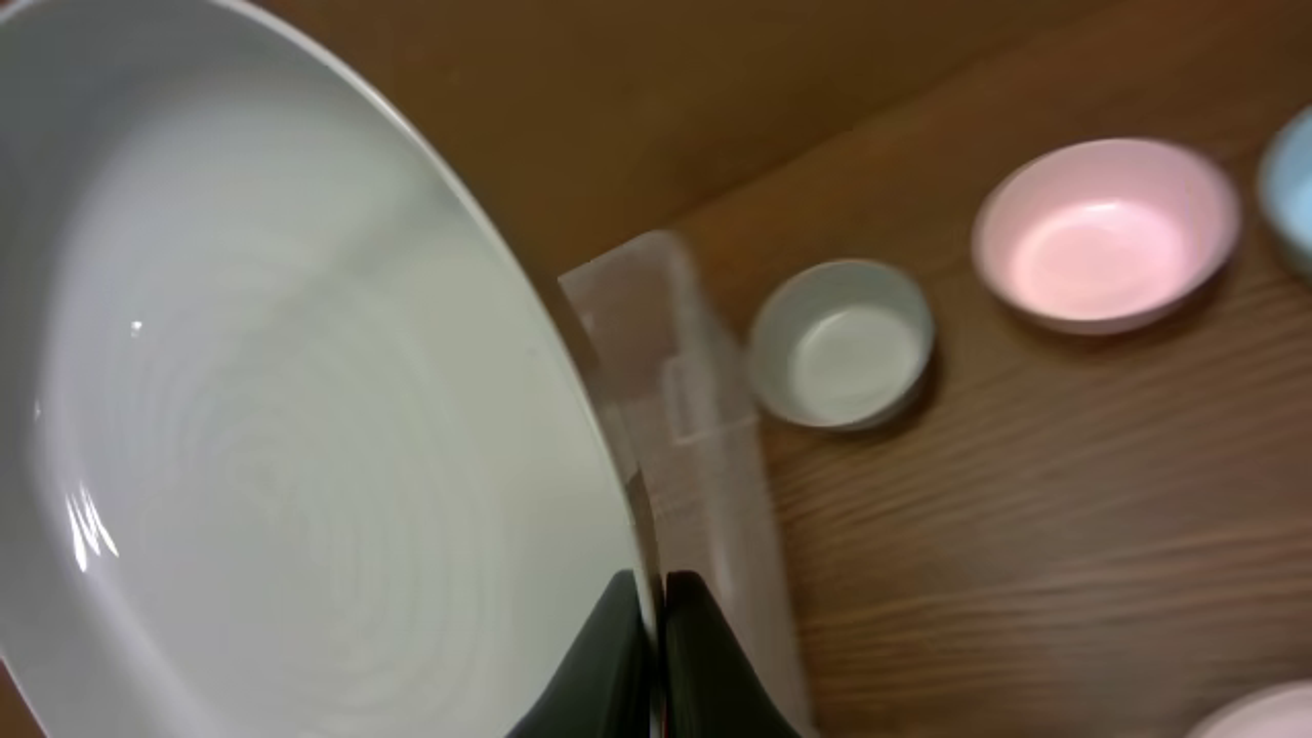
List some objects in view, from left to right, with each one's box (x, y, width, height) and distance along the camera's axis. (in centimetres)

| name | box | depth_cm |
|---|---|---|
| clear plastic container | [560, 232, 256, 504] | 55.3 |
| gray bowl | [748, 260, 187, 170] | 48.2 |
| pink bowl | [974, 139, 264, 195] | 40.8 |

